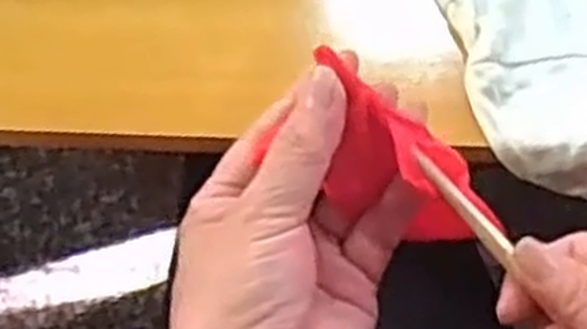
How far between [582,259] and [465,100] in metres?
0.105

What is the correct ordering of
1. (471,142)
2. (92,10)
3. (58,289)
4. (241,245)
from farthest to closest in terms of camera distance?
(58,289), (92,10), (471,142), (241,245)

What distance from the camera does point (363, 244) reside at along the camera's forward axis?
387 millimetres

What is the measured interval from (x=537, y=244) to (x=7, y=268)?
0.730 meters

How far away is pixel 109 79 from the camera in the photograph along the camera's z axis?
1.534ft

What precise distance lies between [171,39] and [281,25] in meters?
0.050

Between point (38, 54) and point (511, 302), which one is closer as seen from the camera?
point (511, 302)

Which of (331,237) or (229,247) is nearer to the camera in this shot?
(229,247)

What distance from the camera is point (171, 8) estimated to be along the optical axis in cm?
49.0

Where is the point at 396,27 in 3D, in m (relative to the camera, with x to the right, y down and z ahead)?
(0.047, -0.063, 0.470)

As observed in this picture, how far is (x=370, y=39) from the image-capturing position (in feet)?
1.534

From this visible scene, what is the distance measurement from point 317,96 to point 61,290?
67.3 centimetres

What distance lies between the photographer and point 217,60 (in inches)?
18.56

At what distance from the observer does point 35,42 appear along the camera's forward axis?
480 millimetres

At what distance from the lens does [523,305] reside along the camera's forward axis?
1.187 feet

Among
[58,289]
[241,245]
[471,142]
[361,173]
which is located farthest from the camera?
[58,289]

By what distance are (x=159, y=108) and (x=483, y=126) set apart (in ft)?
0.461

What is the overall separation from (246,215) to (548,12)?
0.190m

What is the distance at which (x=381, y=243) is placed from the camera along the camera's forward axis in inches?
15.23

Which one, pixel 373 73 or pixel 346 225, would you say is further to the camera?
pixel 373 73

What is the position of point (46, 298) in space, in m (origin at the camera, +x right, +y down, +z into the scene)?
(-0.224, 0.122, 0.979)

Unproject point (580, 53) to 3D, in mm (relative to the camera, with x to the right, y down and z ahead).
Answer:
(127, -49, 448)

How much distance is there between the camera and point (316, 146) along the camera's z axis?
0.354 metres
